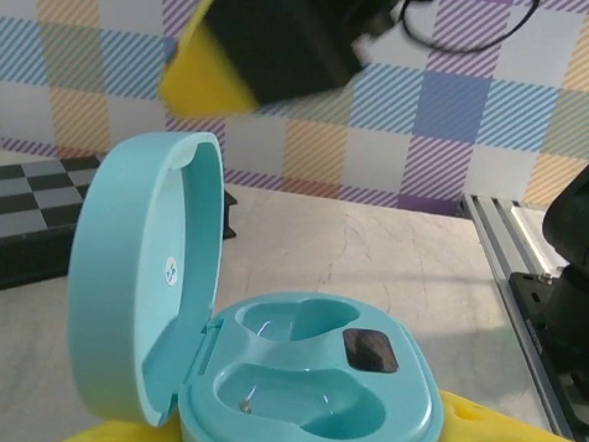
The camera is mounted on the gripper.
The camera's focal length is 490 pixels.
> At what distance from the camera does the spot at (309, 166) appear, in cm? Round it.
71 centimetres
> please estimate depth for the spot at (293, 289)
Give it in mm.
456 millimetres
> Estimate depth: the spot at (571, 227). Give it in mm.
357 millimetres
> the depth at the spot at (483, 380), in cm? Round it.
37 centimetres
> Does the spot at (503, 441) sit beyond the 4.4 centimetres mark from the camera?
Yes
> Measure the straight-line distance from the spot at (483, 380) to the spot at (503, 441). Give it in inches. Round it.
13 inches
